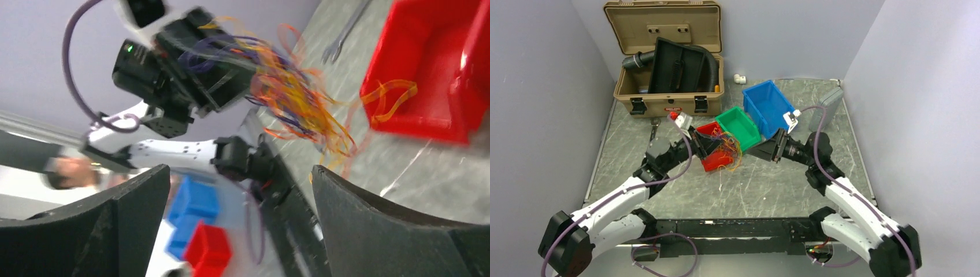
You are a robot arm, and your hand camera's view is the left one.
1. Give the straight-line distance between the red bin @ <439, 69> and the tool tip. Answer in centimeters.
That's about 32.4 centimeters.
